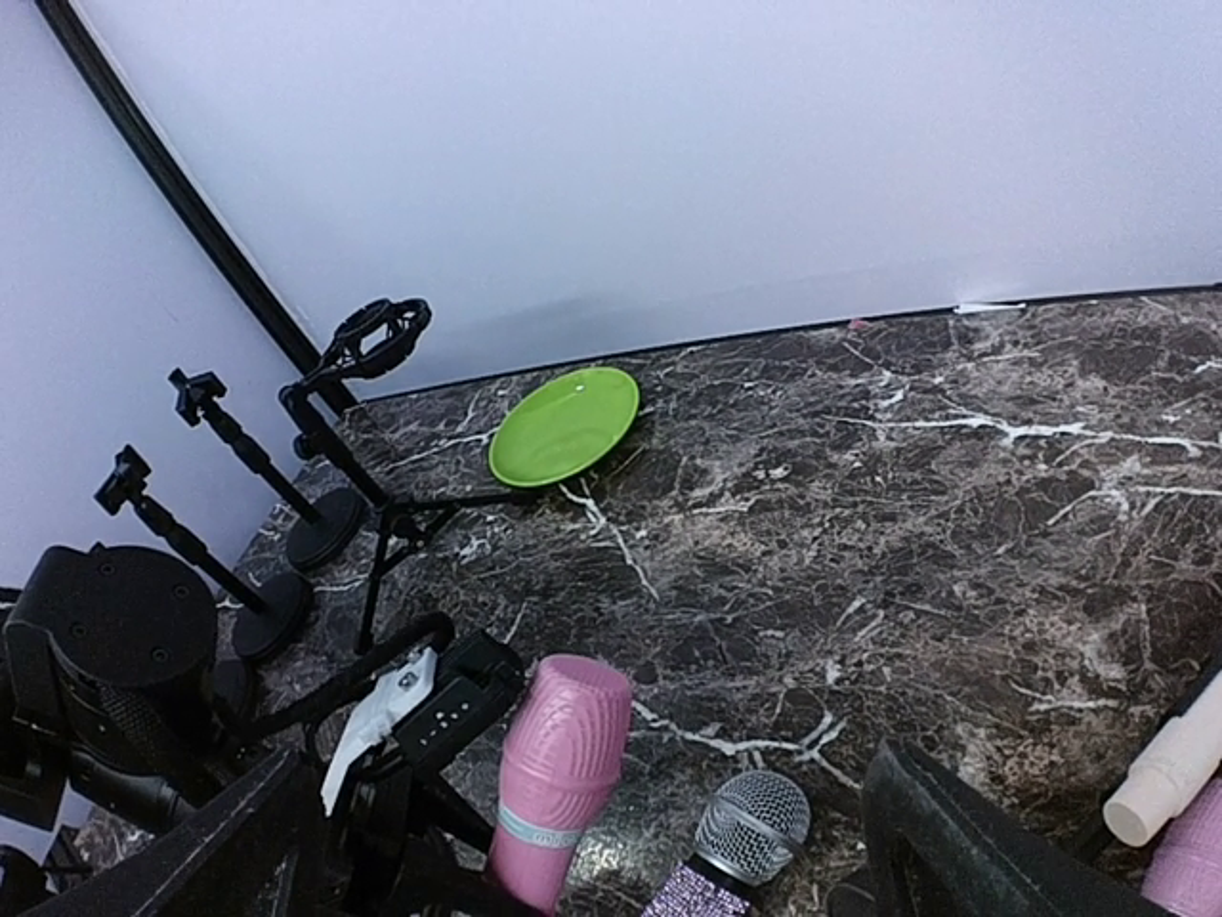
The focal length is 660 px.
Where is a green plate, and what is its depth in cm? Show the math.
Location: (569, 421)
Opposite edges: (489, 464), (638, 390)
Size in the image = √((638 − 489)² + (464 − 390)²) = 166 px
Physical size ≈ 15.1 cm
Distance from the camera = focal length × physical size ÷ size in the image = 660 × 15.1 ÷ 166 = 60.0 cm
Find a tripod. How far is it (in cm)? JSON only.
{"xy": [396, 323], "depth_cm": 49.0}
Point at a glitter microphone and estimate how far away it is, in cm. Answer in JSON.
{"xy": [562, 759], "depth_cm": 20.8}
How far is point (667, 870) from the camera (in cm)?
29.2
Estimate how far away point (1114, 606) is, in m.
0.270
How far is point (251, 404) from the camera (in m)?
0.829
